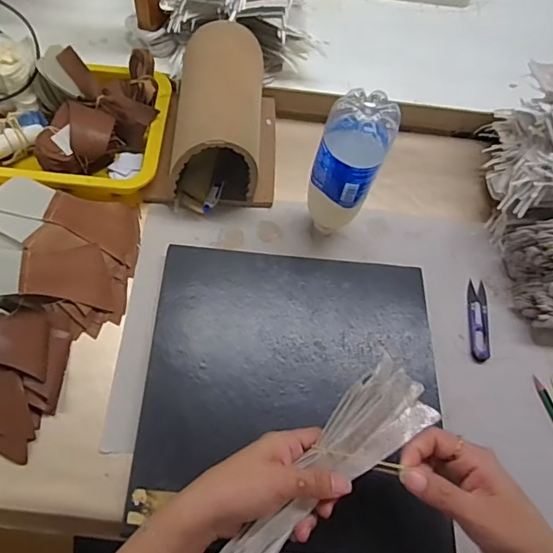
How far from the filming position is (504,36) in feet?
2.60

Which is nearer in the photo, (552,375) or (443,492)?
(443,492)

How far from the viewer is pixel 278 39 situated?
24.77 inches

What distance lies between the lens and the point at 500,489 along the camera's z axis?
1.232ft

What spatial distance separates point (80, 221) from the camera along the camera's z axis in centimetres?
55.5

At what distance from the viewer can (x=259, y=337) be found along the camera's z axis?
54.1cm

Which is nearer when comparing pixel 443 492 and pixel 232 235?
pixel 443 492

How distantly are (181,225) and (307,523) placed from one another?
0.37 m

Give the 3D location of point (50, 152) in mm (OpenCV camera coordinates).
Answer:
(-267, -146, 557)

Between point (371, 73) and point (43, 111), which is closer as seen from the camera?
point (43, 111)

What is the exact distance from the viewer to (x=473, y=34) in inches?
31.38

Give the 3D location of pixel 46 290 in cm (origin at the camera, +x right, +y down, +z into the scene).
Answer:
(-25.5, 1.6, 52.4)

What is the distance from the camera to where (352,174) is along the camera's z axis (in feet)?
1.63

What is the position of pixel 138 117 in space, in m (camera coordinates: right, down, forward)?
(-0.177, -0.203, 0.616)

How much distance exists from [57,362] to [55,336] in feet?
0.10

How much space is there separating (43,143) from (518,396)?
61.0 centimetres

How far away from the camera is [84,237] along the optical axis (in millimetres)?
552

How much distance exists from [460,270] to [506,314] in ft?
0.23

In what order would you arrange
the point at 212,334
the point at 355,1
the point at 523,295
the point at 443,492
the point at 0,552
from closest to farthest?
the point at 443,492
the point at 212,334
the point at 523,295
the point at 355,1
the point at 0,552

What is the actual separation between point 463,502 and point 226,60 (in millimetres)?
485

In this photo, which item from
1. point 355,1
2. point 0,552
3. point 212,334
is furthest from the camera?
point 0,552

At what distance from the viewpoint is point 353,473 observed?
1.300 feet

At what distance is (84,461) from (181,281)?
215 mm
